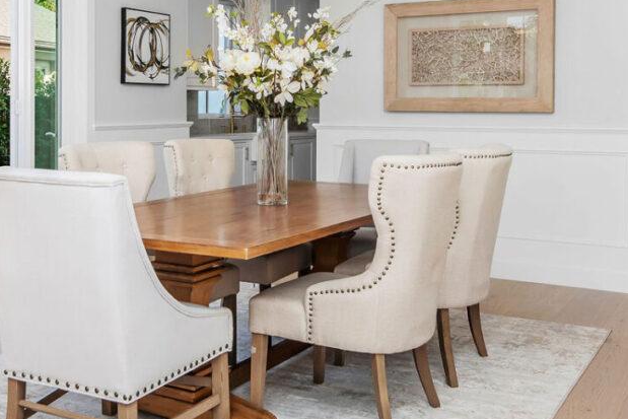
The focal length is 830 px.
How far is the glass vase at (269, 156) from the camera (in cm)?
350.0
